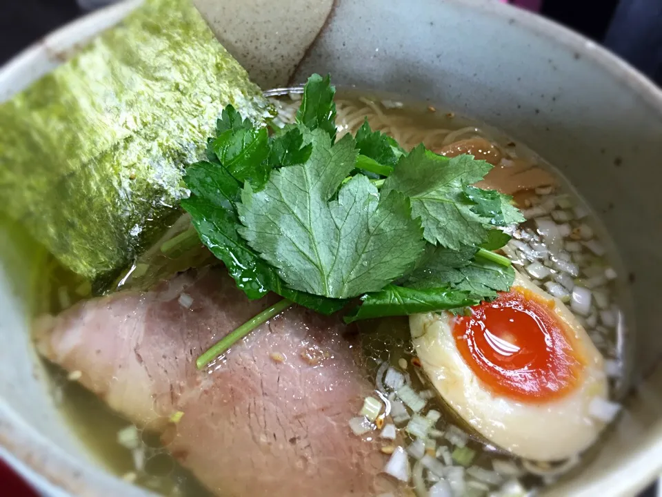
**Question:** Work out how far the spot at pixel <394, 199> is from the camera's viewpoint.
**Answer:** It's about 17.3 centimetres away.

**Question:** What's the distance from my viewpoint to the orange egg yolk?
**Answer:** Maybe 18.5 centimetres.

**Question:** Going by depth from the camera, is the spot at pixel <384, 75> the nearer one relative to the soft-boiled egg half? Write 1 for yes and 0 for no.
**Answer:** 0

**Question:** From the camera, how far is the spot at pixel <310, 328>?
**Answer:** I'd estimate 18.7 centimetres.

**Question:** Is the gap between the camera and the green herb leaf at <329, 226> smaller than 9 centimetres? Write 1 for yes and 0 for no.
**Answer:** 0

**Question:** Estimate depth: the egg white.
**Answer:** Roughly 17.6 centimetres.

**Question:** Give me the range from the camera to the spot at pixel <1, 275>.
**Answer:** That's 17.0 centimetres.

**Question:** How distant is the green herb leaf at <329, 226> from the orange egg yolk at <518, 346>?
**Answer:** Around 5.6 centimetres.

